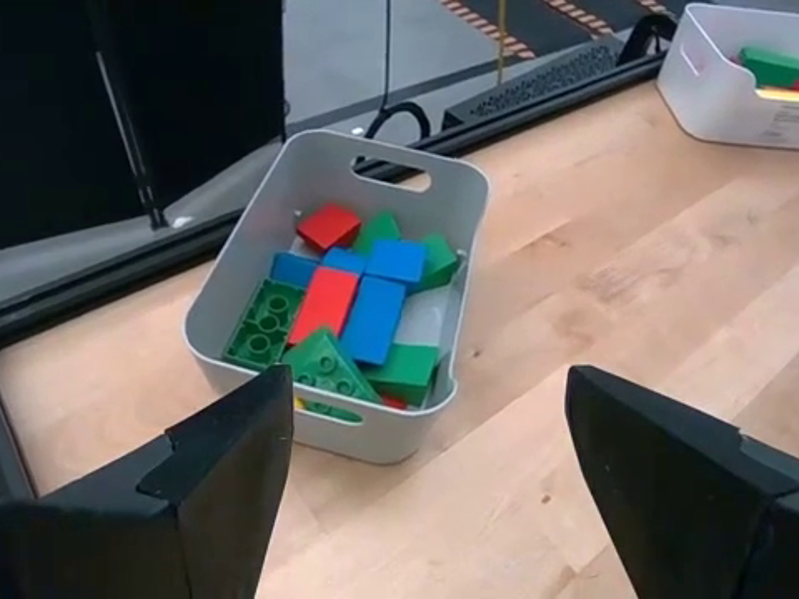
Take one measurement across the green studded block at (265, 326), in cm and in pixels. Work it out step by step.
Physical span ≈ 3.1 cm
Opposite edges: (244, 317), (287, 335)
Span in the image = sqrt((287 - 244)^2 + (335 - 317)^2) = 47 px
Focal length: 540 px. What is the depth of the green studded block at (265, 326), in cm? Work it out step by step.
Depth = focal length * physical span / span in the image = 540 * 3.1 / 47 = 35.6 cm
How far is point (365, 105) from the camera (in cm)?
207.7
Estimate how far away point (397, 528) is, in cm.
29.5
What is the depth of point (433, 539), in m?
0.292
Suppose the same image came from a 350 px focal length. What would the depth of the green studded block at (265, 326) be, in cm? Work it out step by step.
Depth = focal length * physical span / span in the image = 350 * 3.1 / 47 = 23.1 cm
